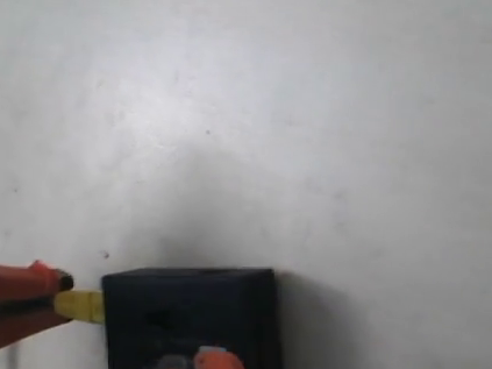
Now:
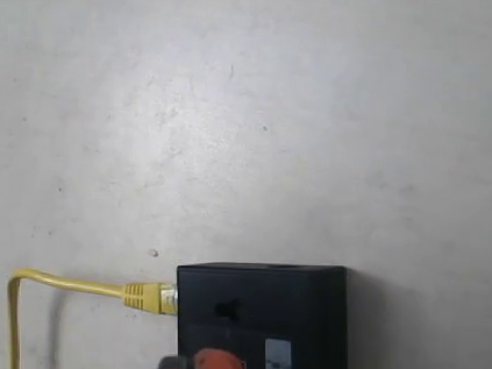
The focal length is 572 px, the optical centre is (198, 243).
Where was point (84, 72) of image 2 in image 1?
[38, 73]
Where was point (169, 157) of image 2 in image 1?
[118, 159]
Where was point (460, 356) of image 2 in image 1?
[386, 359]
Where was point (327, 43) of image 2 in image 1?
[265, 48]
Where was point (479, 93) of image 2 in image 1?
[405, 100]
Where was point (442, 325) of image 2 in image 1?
[371, 328]
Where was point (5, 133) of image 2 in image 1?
out of view
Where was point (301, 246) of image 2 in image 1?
[242, 249]
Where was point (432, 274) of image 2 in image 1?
[361, 277]
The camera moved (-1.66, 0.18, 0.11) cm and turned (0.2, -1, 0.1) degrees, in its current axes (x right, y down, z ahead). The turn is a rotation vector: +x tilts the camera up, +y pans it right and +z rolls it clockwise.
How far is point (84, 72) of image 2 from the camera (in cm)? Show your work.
Match in image 1: (38, 73)
Lens distortion: small
Corrected for the turn = (38, 73) rotated by (-0.2, 1, -0.1) degrees = (49, 76)
Shift in x = 49 - 84 = -35 px
Pixels from centre = 49 - 198 = -149 px
Depth = (focal length × move right - pixels from centre × move ahead) / shift = (572 × (-1.66) - (-149) × 0.11) / (-35) = (-949.52 - (-16.39)) / (-35) = -933.13 / (-35) = 26.7 cm
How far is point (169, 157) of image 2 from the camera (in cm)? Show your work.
Match in image 1: (118, 159)
Lens distortion: small
Corrected for the turn = (118, 159) rotated by (-0.2, 1, -0.1) degrees = (128, 161)
Shift in x = 128 - 169 = -41 px
Pixels from centre = 128 - 198 = -70 px
Depth = (focal length × move right - pixels from centre × move ahead) / shift = (572 × (-1.66) - (-70) × 0.11) / (-41) = (-949.52 - (-7.7)) / (-41) = -941.82 / (-41) = 23.0 cm
